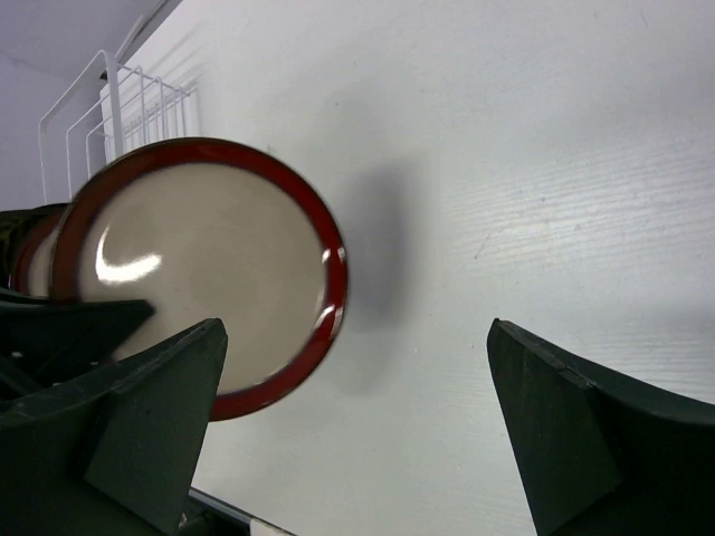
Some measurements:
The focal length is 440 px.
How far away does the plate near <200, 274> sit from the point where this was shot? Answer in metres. 0.315 metres
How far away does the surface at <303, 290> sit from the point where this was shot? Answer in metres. 0.331 metres
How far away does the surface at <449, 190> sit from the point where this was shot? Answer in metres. 0.342 metres
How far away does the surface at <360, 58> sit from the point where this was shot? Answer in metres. 0.394 metres
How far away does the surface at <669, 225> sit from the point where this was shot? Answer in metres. 0.248 metres
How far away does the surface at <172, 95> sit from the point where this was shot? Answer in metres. 0.632 metres
